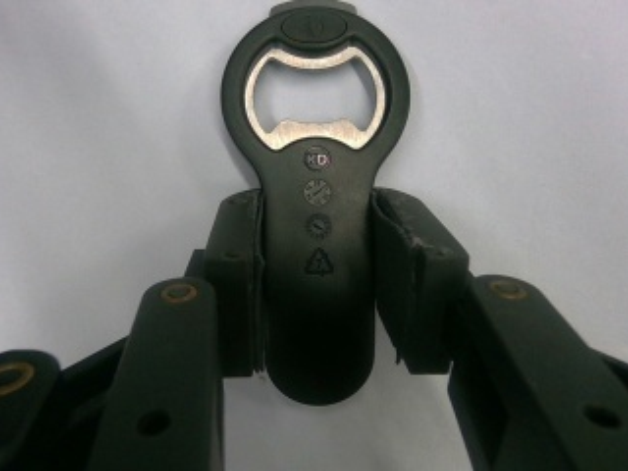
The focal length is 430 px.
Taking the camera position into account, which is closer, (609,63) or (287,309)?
(287,309)

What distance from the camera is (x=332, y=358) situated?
8.6 cm

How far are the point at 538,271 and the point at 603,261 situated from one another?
0.052 feet

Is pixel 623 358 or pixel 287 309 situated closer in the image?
pixel 287 309

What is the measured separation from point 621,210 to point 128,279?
0.412 ft

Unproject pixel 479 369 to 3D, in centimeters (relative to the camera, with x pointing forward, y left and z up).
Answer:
(6.7, -2.5, -2.1)

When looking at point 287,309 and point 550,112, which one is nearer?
point 287,309

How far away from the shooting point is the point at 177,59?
11.1 centimetres

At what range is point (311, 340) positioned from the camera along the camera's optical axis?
0.085 m

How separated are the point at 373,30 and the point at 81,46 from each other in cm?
7.8

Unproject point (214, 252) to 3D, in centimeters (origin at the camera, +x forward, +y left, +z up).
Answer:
(7.4, 1.8, -0.3)

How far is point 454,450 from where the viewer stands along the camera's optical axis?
0.351 feet

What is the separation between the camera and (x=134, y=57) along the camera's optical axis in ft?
0.364

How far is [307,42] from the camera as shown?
0.093 meters

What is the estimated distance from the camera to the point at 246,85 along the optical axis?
9.2 centimetres

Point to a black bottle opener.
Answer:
[318, 148]

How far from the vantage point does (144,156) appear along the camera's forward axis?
4.32 inches

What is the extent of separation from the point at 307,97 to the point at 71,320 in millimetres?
83
